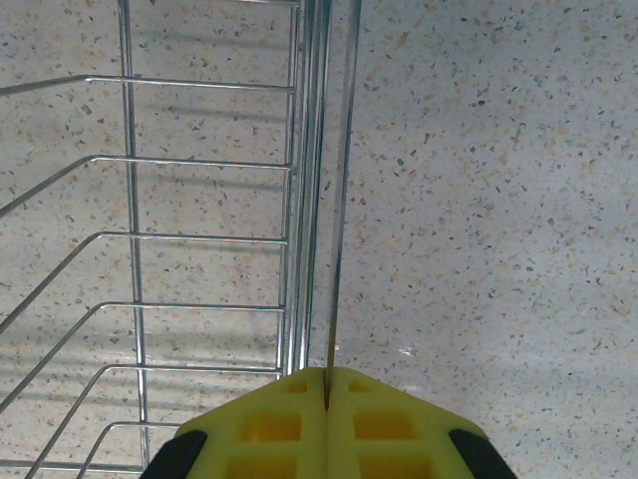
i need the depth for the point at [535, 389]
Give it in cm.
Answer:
20.4 cm
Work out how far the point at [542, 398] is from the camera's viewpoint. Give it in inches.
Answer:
8.1 in
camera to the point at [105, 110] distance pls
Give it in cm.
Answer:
17.4 cm
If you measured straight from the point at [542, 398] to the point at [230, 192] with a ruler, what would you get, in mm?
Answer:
193 mm
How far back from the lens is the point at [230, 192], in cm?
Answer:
18.2 cm
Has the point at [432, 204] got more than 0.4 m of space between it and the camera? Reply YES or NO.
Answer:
NO
